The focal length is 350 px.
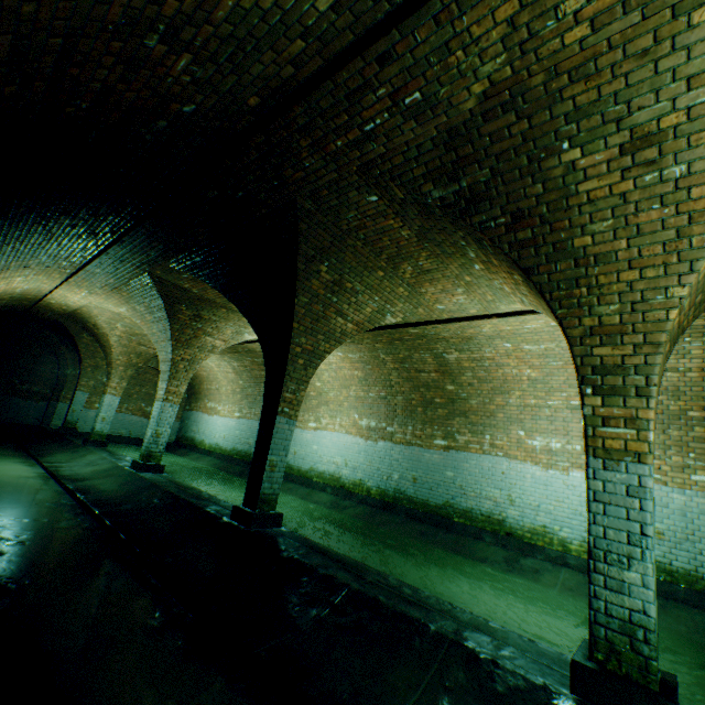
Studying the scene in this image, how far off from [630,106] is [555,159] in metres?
0.54

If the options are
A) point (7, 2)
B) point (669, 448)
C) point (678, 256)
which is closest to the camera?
point (7, 2)

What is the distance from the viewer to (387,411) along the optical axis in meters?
10.7

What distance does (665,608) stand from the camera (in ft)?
18.7

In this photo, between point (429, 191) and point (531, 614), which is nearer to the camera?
point (429, 191)

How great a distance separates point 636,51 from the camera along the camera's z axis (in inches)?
91.4

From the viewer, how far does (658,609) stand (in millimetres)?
5703

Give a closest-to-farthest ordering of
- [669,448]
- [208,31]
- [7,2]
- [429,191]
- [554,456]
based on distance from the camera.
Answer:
[7,2] < [208,31] < [429,191] < [669,448] < [554,456]

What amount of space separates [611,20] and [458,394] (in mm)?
7739

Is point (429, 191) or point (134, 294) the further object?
point (134, 294)

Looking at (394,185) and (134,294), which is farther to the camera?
(134,294)

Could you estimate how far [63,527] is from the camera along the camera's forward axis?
5.64 m

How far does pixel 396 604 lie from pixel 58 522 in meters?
5.68

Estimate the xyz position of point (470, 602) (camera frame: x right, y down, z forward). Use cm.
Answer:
(186, 392, 553)

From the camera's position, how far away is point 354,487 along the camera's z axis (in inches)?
423

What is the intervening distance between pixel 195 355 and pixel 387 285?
20.9 feet

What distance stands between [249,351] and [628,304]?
1195 cm

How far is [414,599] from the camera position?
3.98m

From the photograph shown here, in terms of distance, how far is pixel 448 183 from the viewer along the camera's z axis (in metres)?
3.51

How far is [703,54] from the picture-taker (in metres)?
2.23

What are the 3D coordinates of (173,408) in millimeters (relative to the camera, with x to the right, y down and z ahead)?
(-4900, 1523, 9648)

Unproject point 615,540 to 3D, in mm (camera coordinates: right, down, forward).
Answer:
(2159, 1543, 2896)

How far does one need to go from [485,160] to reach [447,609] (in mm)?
4628
